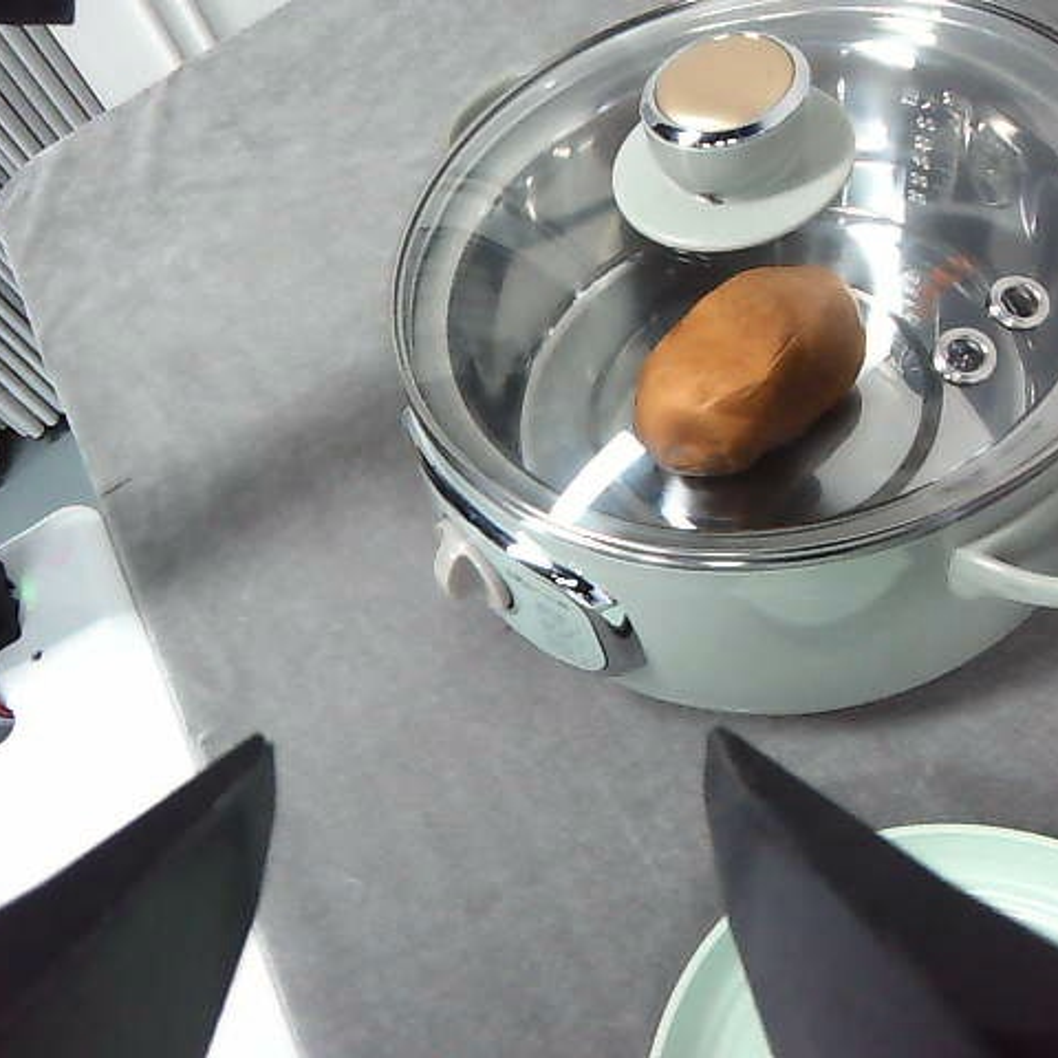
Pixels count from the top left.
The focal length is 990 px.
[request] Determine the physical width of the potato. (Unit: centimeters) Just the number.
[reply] 6.1
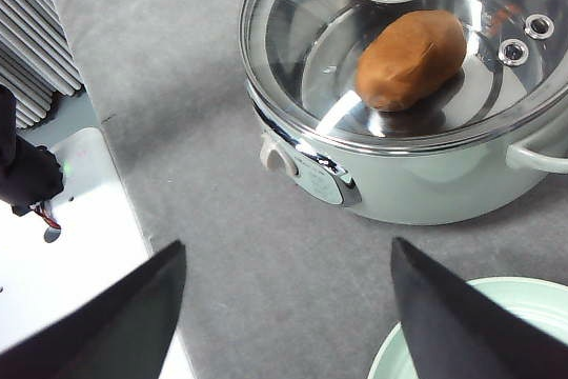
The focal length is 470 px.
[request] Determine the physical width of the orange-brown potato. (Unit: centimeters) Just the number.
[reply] 6.0
